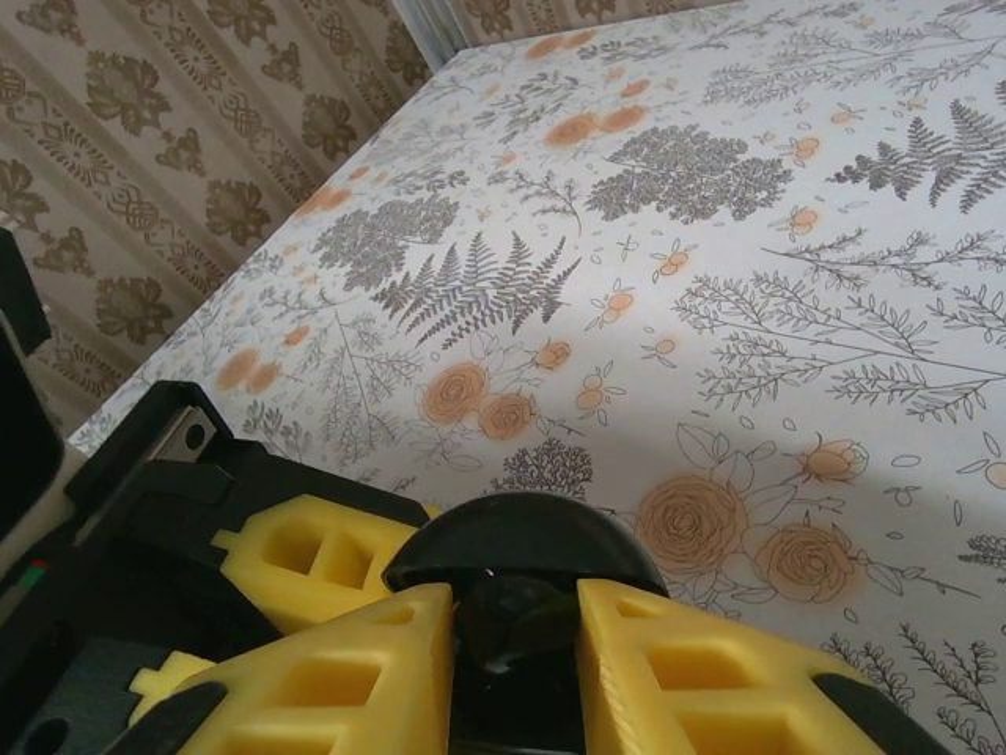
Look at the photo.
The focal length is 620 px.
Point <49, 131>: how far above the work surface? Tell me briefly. Relative to the work surface, the height of point <49, 131> is 166mm.
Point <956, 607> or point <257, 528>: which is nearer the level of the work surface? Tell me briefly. Of point <956, 607> and point <257, 528>, point <956, 607> is lower.
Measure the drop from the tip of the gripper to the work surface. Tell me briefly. The fingertips are 128mm off the work surface.
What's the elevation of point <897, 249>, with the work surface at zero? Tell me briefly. Relative to the work surface, the height of point <897, 249> is 0mm.
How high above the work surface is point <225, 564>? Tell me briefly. Relative to the work surface, the height of point <225, 564> is 141mm.
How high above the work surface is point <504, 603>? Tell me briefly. Point <504, 603> is 131mm above the work surface.
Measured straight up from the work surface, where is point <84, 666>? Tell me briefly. Relative to the work surface, the height of point <84, 666> is 149mm.
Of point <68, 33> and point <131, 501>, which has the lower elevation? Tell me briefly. Of point <68, 33> and point <131, 501>, point <131, 501> is lower.
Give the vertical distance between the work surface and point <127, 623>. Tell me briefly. Point <127, 623> is 140mm above the work surface.
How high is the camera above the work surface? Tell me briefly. The camera is 212mm above the work surface.
